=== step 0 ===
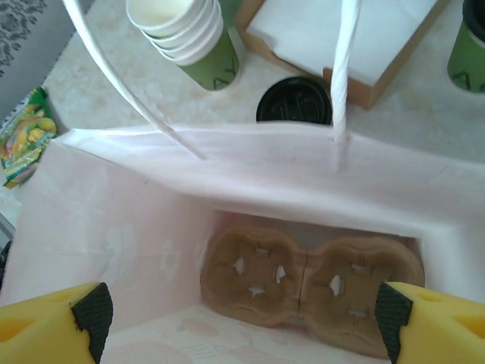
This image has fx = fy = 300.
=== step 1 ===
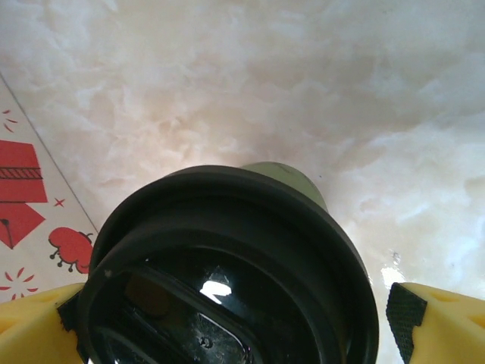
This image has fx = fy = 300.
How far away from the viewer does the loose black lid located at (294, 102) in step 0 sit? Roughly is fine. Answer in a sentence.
The camera is 371 mm from the loose black lid located at (294, 102) in step 0.
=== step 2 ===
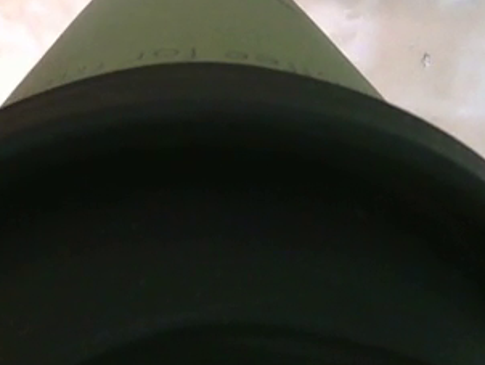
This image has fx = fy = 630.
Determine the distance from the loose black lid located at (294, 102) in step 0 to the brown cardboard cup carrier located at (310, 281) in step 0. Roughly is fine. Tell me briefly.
My estimate is 212 mm.
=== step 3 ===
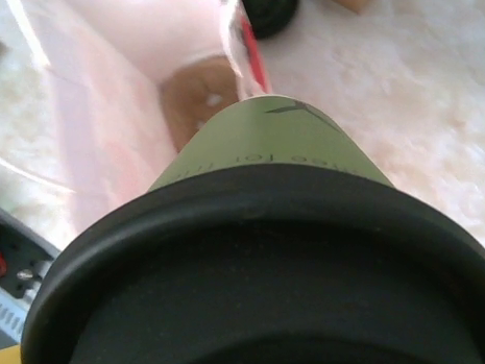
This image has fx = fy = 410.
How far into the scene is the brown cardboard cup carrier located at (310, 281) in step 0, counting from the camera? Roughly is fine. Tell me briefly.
I'd estimate 301 mm.
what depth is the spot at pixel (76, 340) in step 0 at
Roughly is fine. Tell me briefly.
Estimated at 76 mm.
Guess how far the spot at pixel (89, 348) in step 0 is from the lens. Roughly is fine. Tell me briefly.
It's 82 mm away.
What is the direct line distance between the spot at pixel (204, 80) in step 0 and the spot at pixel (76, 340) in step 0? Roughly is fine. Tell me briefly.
Around 364 mm, point to point.
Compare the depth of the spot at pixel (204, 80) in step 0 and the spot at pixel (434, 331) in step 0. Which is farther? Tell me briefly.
That would be the spot at pixel (204, 80) in step 0.
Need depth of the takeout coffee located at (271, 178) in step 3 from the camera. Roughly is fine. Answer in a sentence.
The camera is 60 mm from the takeout coffee located at (271, 178) in step 3.
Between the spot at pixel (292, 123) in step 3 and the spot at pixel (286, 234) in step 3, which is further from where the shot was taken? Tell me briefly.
The spot at pixel (292, 123) in step 3 is further.
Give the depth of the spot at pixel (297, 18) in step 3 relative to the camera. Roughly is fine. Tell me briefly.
Approximately 485 mm.
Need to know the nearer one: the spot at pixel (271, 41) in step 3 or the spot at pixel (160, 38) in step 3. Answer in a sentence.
The spot at pixel (160, 38) in step 3 is the nearer one.
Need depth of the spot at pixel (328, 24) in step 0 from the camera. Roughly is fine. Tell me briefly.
Looks like 372 mm.
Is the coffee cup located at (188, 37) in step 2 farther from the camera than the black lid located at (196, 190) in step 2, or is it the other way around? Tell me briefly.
Looks like the coffee cup.
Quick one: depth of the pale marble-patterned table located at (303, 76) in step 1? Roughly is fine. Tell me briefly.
Roughly 169 mm.
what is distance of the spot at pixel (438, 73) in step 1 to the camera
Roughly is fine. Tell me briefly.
152 mm from the camera.
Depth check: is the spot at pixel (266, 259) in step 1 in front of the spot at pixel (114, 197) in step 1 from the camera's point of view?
yes
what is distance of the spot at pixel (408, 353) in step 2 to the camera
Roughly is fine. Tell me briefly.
Roughly 54 mm from the viewpoint.
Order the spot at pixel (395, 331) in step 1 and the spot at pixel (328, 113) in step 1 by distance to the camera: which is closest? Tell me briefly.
The spot at pixel (395, 331) in step 1 is nearer.
